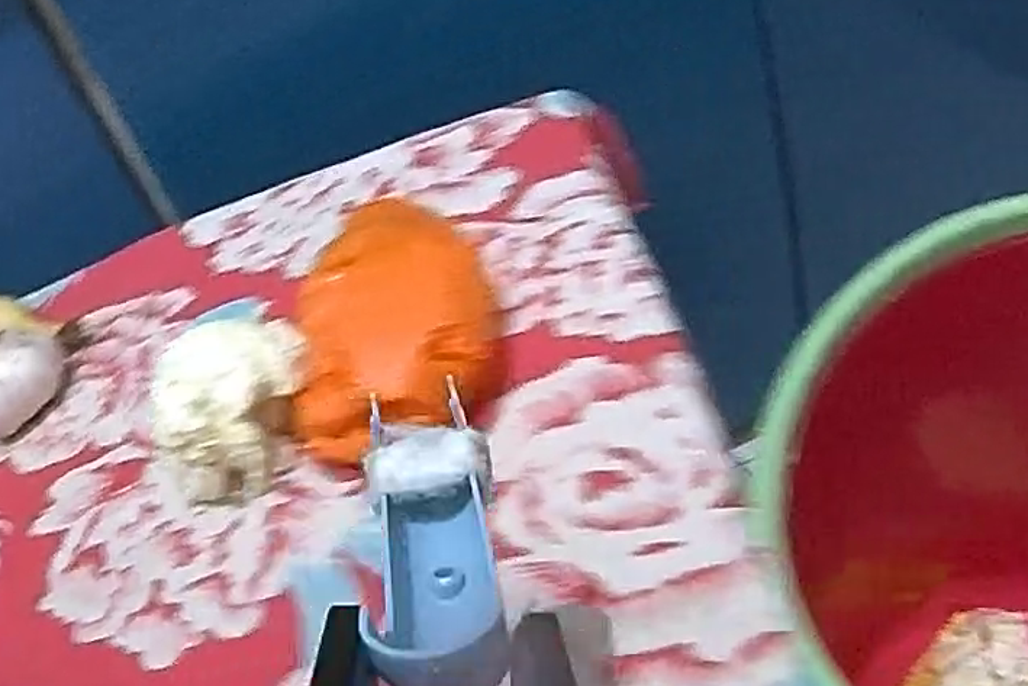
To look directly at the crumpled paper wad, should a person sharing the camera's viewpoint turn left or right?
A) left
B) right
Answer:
A
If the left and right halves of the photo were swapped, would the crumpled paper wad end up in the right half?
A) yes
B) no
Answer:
A
